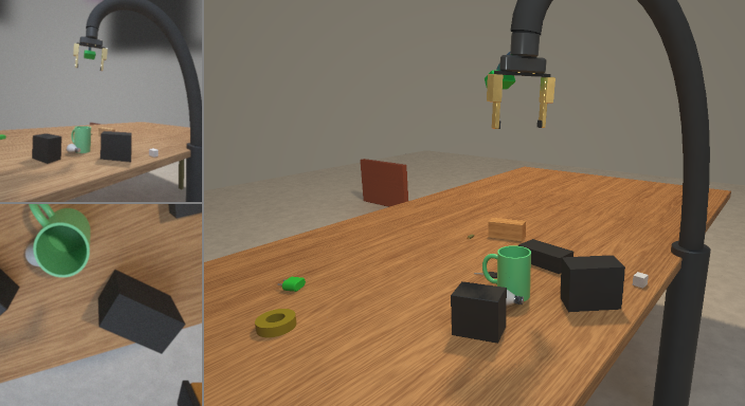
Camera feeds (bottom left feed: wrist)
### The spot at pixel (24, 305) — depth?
Approx. 473 millimetres.

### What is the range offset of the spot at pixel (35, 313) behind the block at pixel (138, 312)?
Approx. 99 millimetres.

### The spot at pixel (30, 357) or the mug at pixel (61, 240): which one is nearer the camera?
The mug at pixel (61, 240).

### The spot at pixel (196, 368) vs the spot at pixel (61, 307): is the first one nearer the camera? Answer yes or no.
No.

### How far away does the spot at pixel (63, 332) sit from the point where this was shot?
Approx. 501 millimetres.

